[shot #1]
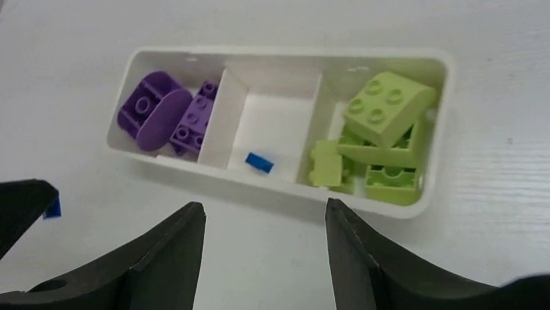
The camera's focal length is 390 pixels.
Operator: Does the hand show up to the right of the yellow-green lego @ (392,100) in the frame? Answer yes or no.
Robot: no
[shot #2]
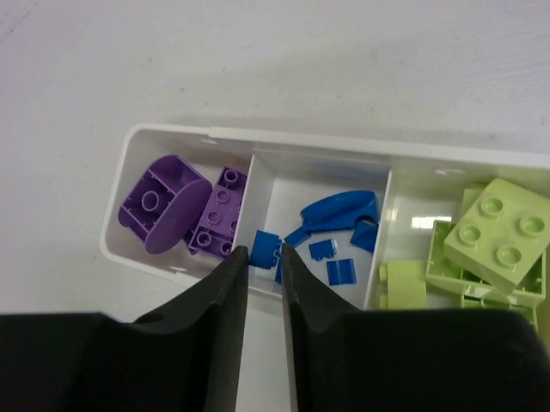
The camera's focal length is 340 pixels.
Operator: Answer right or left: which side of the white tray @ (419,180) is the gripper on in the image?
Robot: left
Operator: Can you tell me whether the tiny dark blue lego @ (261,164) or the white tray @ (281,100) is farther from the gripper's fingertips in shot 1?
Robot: white tray
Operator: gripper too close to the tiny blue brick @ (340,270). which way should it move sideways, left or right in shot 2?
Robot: left
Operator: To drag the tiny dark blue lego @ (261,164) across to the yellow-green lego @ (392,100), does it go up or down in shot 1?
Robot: up
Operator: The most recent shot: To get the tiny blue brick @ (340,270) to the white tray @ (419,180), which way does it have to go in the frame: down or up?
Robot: up
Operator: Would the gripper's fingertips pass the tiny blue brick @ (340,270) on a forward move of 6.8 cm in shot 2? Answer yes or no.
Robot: yes
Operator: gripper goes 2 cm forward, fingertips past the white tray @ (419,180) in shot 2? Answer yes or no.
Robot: no
